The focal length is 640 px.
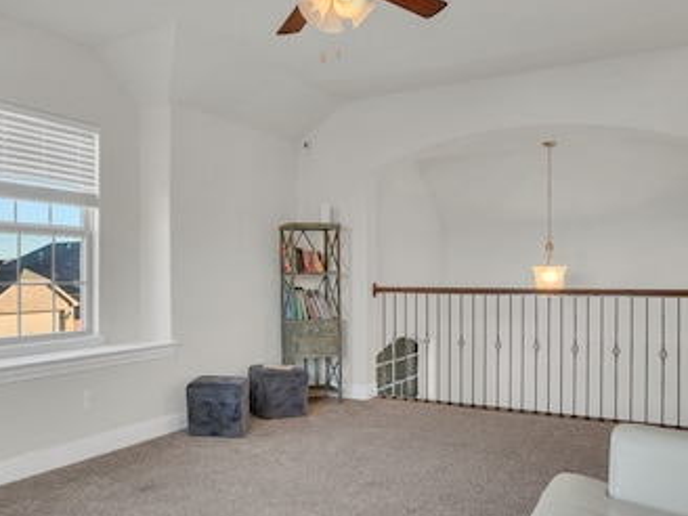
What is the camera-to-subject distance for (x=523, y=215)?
7.97m

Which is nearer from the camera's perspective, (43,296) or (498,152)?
(43,296)

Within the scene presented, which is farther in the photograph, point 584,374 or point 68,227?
point 584,374

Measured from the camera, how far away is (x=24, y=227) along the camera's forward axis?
3.74 meters

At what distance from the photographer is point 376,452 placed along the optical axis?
4078 millimetres

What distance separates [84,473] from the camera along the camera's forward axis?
3463mm

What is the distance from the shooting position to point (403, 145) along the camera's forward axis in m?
5.54

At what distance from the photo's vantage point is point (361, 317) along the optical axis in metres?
5.71

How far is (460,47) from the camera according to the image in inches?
177

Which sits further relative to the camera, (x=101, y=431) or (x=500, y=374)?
(x=500, y=374)

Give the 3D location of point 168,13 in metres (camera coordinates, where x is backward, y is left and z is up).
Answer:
(-3.73, 1.06, 1.45)

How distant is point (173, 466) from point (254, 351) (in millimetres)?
1794

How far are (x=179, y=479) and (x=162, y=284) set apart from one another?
1563mm

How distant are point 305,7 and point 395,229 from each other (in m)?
4.64

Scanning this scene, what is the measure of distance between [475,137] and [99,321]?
3278 mm

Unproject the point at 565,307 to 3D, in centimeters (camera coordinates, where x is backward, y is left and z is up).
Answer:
(-786, -250, -58)

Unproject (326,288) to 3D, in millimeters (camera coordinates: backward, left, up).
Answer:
(-5765, 188, -277)

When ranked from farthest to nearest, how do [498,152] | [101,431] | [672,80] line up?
1. [498,152]
2. [672,80]
3. [101,431]

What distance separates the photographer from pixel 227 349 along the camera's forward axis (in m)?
5.04

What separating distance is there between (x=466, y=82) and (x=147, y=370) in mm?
3328

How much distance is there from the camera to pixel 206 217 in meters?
4.86

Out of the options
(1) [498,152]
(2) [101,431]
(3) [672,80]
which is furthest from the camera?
(1) [498,152]

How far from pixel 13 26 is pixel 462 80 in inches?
131
